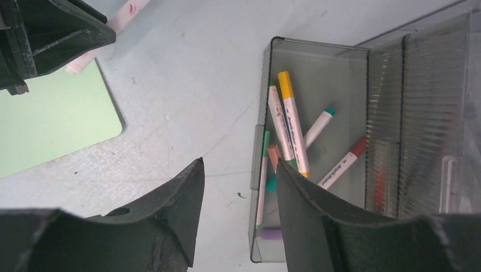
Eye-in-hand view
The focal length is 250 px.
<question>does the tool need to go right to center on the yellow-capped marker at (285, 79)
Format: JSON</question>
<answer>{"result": true}</answer>
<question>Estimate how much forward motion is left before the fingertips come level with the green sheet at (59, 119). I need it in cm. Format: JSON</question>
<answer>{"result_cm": 11.0}</answer>
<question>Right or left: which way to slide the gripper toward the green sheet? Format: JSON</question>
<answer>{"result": "left"}</answer>
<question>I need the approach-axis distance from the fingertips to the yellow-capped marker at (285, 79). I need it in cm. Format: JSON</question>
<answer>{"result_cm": 14.2}</answer>
